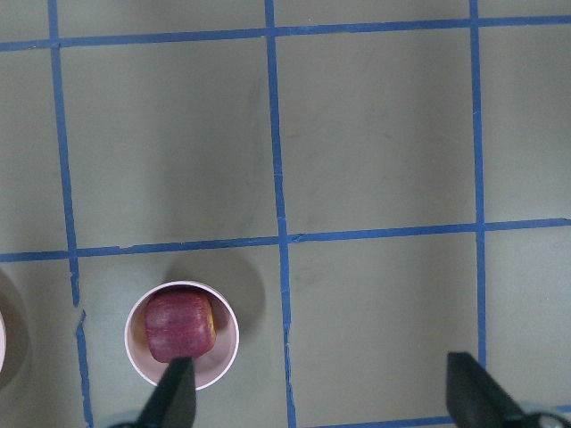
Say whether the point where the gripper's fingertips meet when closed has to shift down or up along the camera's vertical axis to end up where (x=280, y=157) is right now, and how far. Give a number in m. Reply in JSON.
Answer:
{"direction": "up", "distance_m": 0.125}

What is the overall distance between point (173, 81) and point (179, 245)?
18.9cm

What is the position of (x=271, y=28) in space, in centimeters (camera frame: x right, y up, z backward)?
(-1.7, 21.2, -47.1)

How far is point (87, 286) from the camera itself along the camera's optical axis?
0.485m

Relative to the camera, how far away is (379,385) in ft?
1.659

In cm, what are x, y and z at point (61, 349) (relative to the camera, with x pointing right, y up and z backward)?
(-26.7, -15.8, -48.9)

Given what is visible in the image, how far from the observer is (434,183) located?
0.490 m

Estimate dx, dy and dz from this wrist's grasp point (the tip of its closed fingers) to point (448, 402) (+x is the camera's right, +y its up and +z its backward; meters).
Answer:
(0.045, -0.008, 0.015)

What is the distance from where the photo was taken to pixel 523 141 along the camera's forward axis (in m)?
0.490

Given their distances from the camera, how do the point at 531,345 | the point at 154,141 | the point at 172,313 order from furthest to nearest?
the point at 531,345 → the point at 154,141 → the point at 172,313

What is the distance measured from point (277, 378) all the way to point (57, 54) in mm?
453

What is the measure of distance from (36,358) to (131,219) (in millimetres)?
201

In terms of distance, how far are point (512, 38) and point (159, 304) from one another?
1.653 feet

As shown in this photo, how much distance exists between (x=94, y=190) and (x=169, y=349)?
0.201m

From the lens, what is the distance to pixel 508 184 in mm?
493

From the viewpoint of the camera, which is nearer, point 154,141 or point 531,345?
point 154,141

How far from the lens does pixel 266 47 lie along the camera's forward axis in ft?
1.549

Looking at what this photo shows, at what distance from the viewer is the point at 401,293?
1.635ft

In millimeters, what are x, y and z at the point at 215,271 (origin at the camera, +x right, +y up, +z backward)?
(-84, -66, -490)

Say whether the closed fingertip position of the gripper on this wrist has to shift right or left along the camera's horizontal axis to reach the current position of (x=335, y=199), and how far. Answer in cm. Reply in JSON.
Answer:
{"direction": "right", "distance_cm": 4.6}

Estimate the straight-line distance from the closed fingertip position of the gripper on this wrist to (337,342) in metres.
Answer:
0.356

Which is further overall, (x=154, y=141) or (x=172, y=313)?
(x=154, y=141)

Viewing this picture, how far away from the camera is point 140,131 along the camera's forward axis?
1.554 ft

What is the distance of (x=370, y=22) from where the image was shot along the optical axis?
474mm

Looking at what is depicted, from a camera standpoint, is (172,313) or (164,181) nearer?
(172,313)

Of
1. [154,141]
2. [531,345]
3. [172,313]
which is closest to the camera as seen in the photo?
[172,313]

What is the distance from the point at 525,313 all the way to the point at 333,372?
0.247m
